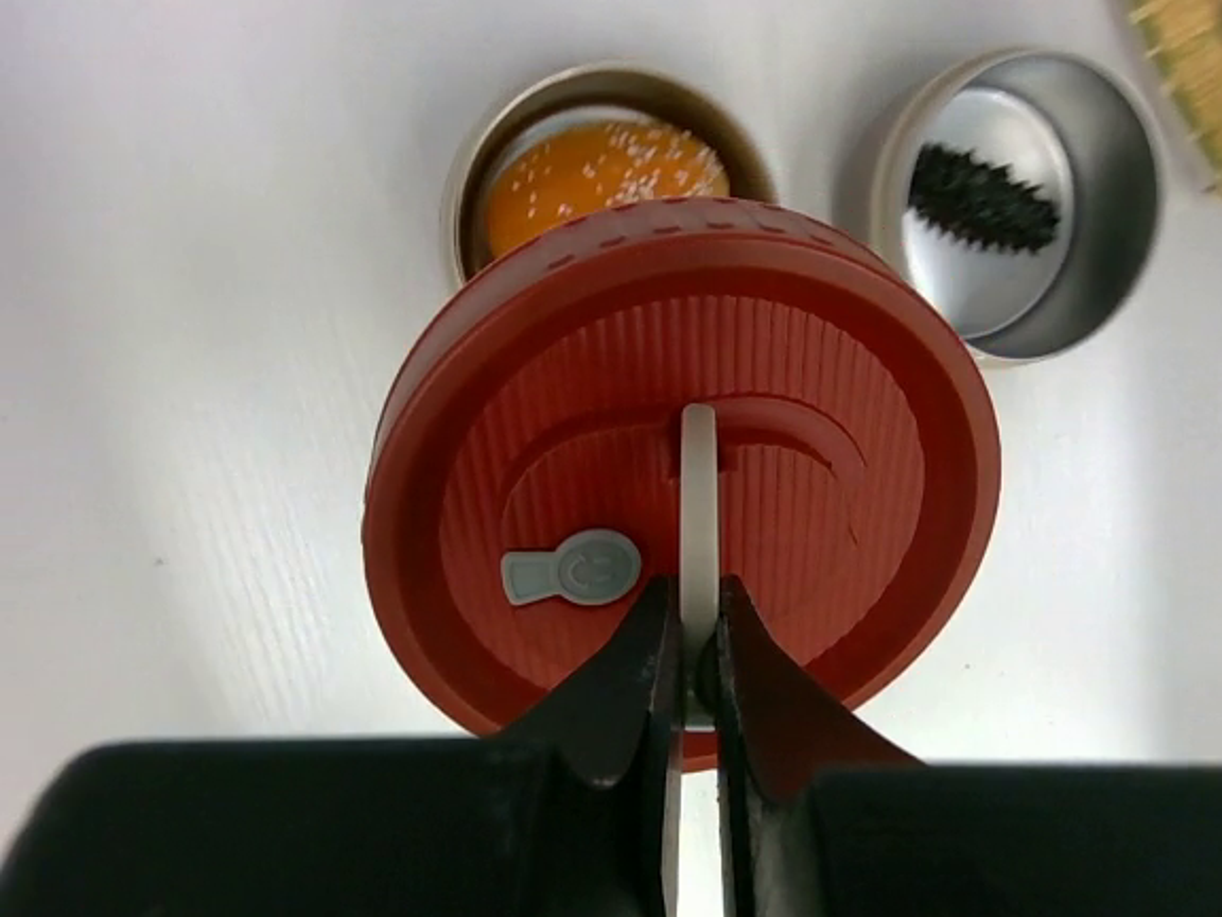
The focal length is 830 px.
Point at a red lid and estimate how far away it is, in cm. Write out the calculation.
Location: (531, 419)
Opposite edges: (369, 481), (996, 434)
Apparent size = sqrt((996 - 369)^2 + (481 - 434)^2) = 629 px
Physical size ≈ 10.3 cm
Distance = focal length * physical size / apparent size = 830 * 10.3 / 629 = 13.6 cm
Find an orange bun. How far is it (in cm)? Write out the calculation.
Location: (597, 166)
Opposite edges: (486, 205), (705, 145)
Apparent size = sqrt((705 - 486)^2 + (205 - 145)^2) = 227 px
Physical size ≈ 7.5 cm
Distance = focal length * physical size / apparent size = 830 * 7.5 / 227 = 27.4 cm
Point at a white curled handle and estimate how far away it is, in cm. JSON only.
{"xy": [701, 514], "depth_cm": 12.5}
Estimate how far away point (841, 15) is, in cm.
31.6
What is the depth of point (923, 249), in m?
0.342
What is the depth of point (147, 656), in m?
0.320
